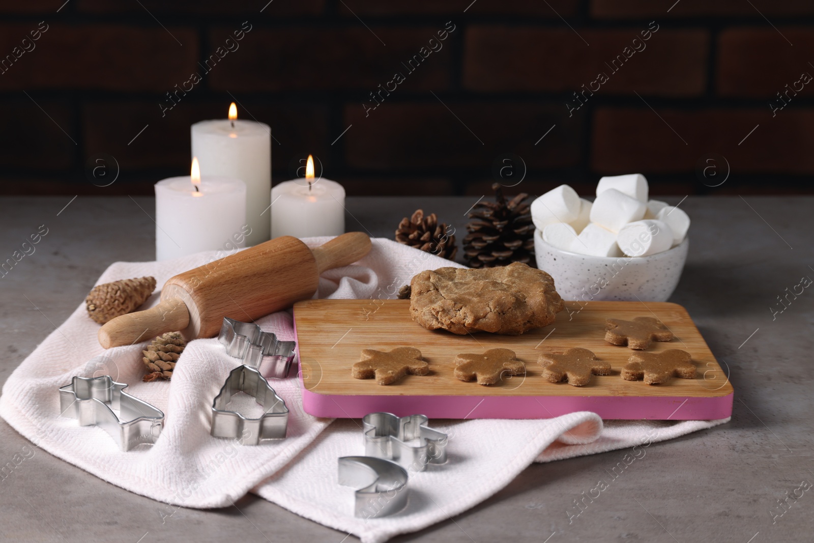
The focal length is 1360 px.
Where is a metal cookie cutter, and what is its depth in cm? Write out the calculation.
Pixel: (103, 406)
Edge pixels: (60, 387), (161, 433)
Span in pixels = √((161 − 60)² + (433 − 387)²) = 111 px
Real span ≈ 7.2 cm
Depth = focal length × real span ÷ span in pixels = 1360 × 7.2 ÷ 111 = 88.2 cm
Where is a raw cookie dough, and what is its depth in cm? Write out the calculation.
Pixel: (484, 299)
Edge pixels: (411, 299), (561, 299)
Span in pixels = 561 − 411 = 150 px
Real span ≈ 10.8 cm
Depth = focal length × real span ÷ span in pixels = 1360 × 10.8 ÷ 150 = 97.9 cm
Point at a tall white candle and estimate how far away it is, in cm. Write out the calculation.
Pixel: (238, 163)
Edge pixels: (219, 119), (269, 237)
Span in pixels = √((269 − 219)² + (237 − 119)²) = 128 px
Real span ≈ 11.5 cm
Depth = focal length × real span ÷ span in pixels = 1360 × 11.5 ÷ 128 = 122.2 cm
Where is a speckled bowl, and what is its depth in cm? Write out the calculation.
Pixel: (612, 274)
Edge pixels: (537, 265), (680, 277)
Span in pixels = √((680 − 537)² + (277 − 265)²) = 144 px
Real span ≈ 11.1 cm
Depth = focal length × real span ÷ span in pixels = 1360 × 11.1 ÷ 144 = 104.8 cm
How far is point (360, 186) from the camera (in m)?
1.58
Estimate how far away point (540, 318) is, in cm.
97.2
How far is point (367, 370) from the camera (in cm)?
90.4
